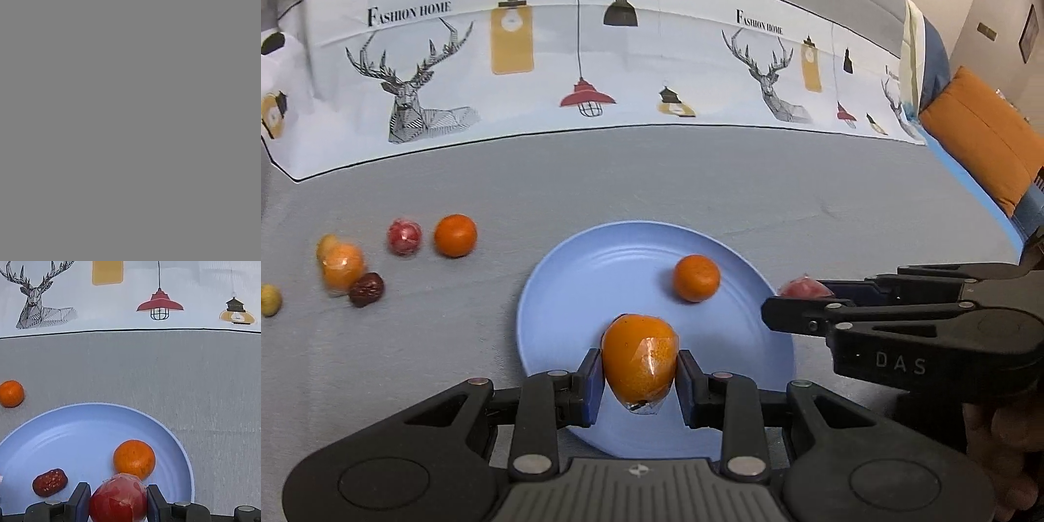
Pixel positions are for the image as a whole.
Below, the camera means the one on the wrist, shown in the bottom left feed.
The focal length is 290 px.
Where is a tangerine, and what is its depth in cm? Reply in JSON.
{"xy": [134, 458], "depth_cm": 25.1}
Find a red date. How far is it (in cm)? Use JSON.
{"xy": [49, 481], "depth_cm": 25.5}
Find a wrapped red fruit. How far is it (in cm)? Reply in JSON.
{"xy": [118, 503], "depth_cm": 12.8}
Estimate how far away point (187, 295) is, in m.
0.476
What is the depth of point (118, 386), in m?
0.366
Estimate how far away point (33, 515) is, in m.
0.090
